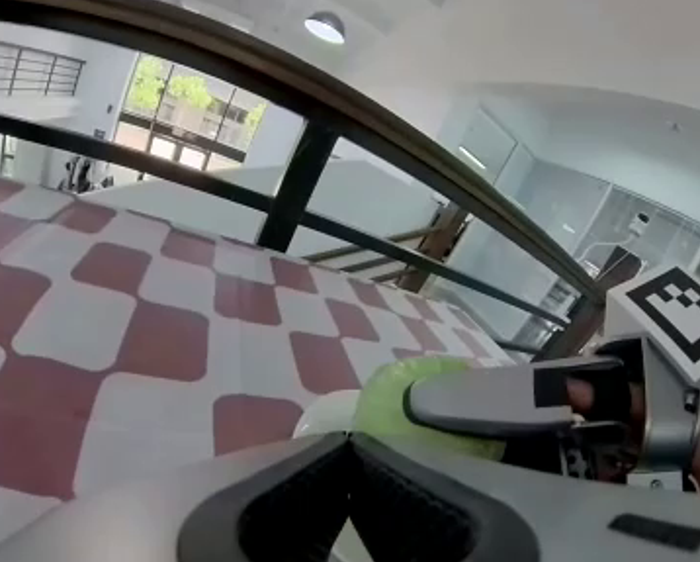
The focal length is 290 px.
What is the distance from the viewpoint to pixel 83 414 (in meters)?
0.12

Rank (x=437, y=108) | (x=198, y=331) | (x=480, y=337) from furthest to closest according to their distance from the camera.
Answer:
(x=437, y=108)
(x=480, y=337)
(x=198, y=331)

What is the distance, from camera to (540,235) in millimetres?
776

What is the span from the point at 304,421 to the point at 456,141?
366.8cm

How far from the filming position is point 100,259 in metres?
0.23

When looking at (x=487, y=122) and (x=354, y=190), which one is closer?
(x=354, y=190)

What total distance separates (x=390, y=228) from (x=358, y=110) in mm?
1878

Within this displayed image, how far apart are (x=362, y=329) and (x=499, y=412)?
0.25 m

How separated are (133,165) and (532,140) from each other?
4.42 m

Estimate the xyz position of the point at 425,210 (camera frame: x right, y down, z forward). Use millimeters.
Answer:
(635, -598, 2424)

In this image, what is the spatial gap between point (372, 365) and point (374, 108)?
412 mm

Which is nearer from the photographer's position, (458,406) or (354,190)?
(458,406)

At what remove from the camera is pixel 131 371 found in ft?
0.53

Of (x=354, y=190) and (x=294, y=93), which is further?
(x=354, y=190)

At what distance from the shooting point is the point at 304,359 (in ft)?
0.86

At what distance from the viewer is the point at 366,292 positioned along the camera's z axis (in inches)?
18.87

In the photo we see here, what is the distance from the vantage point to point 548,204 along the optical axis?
3.46 m

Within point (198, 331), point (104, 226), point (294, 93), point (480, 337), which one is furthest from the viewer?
point (480, 337)

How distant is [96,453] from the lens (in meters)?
0.11

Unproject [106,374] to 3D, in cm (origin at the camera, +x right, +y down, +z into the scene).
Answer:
(-15.4, 5.8, 14.9)

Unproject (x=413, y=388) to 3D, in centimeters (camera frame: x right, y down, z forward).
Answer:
(3.1, 5.2, 13.7)

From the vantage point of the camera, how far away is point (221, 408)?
0.18 m

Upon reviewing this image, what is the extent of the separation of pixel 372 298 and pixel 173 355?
1.067 feet
